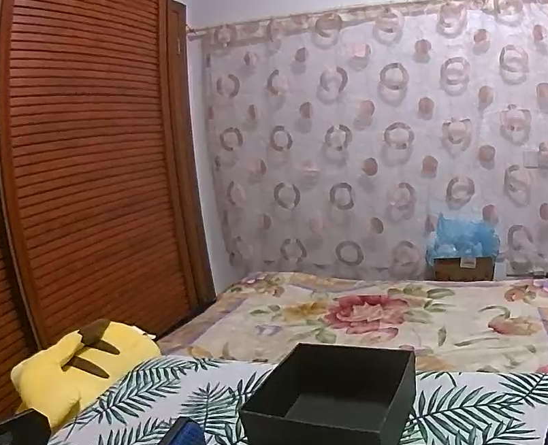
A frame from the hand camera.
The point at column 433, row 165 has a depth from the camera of 207 centimetres.
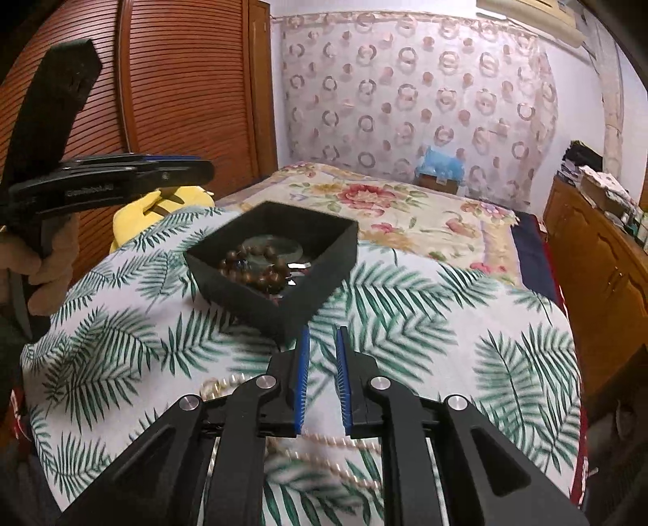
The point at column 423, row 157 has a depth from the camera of 173 centimetres.
